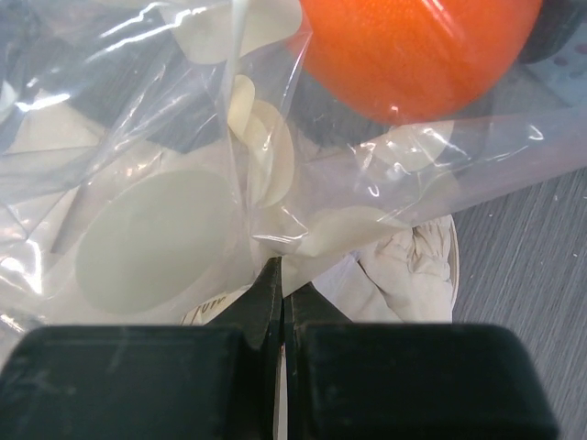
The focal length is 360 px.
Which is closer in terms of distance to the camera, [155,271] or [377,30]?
[377,30]

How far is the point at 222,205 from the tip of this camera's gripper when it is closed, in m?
0.046

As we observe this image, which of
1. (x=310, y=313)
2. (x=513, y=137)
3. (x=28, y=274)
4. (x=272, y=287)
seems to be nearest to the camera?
(x=310, y=313)

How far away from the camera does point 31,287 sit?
163 mm

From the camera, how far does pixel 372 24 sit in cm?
9.0

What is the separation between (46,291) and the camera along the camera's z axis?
0.537ft

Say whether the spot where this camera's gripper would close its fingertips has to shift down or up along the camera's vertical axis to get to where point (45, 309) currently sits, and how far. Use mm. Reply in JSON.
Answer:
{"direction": "down", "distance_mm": 21}

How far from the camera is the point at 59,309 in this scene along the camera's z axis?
0.165 metres

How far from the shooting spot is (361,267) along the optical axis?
183 millimetres

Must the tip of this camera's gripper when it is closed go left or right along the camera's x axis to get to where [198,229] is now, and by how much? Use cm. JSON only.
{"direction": "left", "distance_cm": 4.0}

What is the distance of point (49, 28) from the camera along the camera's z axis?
0.581 feet

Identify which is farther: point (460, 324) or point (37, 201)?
point (37, 201)

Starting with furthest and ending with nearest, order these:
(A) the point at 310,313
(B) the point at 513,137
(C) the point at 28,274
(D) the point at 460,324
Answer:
1. (B) the point at 513,137
2. (C) the point at 28,274
3. (A) the point at 310,313
4. (D) the point at 460,324

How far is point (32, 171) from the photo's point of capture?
16.7 centimetres

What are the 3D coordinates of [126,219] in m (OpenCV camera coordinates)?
(-0.076, -0.002, 0.168)

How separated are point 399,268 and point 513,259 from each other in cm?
11.2

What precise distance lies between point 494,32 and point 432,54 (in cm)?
1.5

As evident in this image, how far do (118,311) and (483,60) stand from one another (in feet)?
0.566

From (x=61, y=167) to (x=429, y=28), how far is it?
0.165 m

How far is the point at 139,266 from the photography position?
6.61 inches

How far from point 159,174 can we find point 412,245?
0.137 metres

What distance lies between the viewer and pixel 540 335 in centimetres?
24.2

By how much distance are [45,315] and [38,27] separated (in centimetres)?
14.1

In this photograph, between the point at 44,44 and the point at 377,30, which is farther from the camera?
the point at 44,44

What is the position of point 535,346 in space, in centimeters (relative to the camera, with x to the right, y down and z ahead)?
(16.7, 8.2, 24.1)

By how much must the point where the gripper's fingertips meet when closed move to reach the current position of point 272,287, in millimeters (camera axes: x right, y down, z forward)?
(-3, 1, -39)

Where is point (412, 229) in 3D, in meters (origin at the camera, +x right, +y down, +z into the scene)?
(0.069, 0.003, 0.201)
